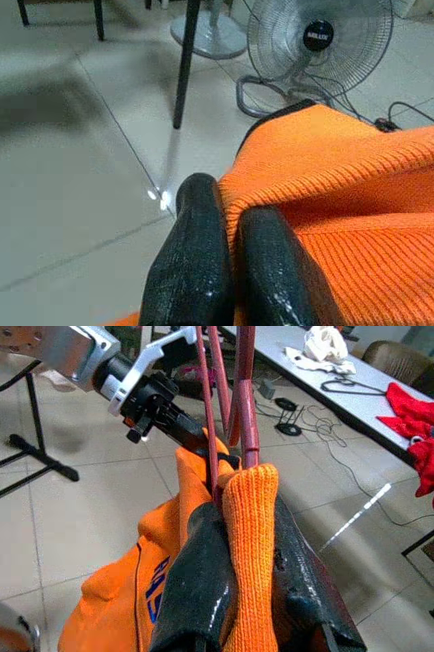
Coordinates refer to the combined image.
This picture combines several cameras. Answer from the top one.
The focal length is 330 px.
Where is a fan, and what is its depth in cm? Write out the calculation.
Location: (319, 35)
Edges: (248, 41), (389, 41)
Apparent span = 389 - 248 = 141 px
Real span ≈ 45.2 cm
Depth = focal length · real span / apparent span = 330 · 45.2 / 141 = 105.8 cm
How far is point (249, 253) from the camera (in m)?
0.07
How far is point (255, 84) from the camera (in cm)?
132.4
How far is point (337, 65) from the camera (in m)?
1.14
